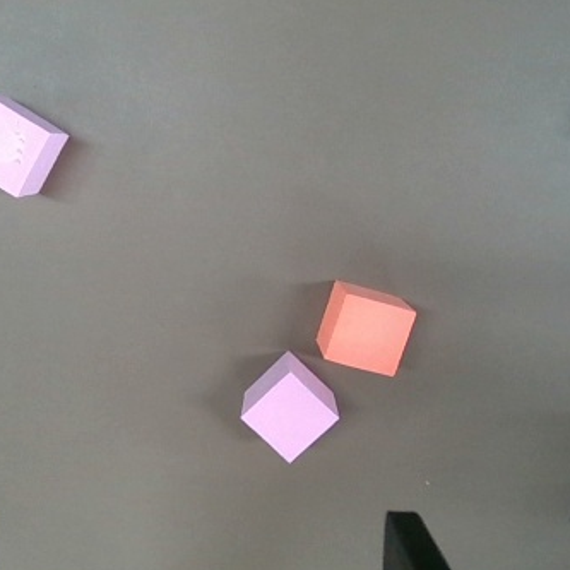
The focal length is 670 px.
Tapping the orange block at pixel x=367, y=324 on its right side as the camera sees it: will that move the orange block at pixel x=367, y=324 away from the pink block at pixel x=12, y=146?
no
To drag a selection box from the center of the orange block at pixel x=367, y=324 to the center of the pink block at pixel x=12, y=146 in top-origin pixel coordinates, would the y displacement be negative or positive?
negative
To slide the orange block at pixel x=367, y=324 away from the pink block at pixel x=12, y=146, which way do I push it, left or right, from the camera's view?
right
